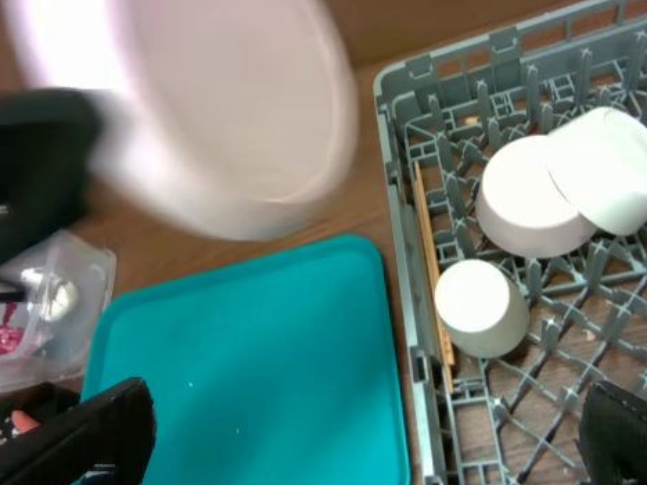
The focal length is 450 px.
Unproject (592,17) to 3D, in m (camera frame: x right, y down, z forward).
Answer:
(0.301, -0.253, 0.472)

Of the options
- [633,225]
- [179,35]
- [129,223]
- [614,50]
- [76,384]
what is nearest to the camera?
[179,35]

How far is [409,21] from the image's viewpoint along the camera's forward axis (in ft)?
2.016

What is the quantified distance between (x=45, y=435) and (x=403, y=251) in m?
0.349

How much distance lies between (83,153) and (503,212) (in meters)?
0.324

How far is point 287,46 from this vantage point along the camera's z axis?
0.283 meters

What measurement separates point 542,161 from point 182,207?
1.050 ft

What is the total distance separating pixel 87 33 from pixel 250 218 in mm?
99

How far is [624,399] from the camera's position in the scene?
77 mm

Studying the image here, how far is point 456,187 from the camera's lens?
0.478 meters

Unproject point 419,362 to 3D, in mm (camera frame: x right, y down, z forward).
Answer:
(80, 99, 367)

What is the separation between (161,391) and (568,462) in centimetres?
45.0

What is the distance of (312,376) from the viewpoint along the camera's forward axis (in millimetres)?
493

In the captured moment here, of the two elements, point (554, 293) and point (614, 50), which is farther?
point (614, 50)

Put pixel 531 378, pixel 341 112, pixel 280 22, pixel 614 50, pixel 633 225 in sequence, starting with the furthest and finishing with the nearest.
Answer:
pixel 614 50, pixel 531 378, pixel 633 225, pixel 341 112, pixel 280 22

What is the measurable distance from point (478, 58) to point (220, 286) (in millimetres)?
425

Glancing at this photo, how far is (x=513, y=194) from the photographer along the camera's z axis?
386mm

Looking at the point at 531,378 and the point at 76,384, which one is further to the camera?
the point at 76,384

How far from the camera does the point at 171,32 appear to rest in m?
0.209

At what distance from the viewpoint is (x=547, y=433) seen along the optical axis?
14.36 inches

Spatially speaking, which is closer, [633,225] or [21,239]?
[21,239]

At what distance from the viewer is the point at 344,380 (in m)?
0.476

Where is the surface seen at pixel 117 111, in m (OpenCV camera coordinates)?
(-0.080, -0.051, 0.182)
